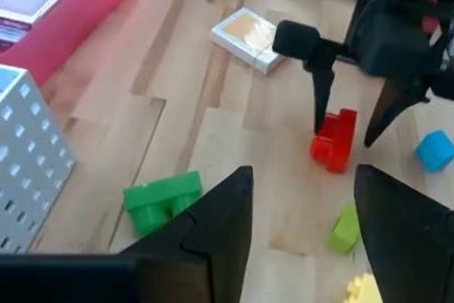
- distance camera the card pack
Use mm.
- 447 mm
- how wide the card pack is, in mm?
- 94 mm
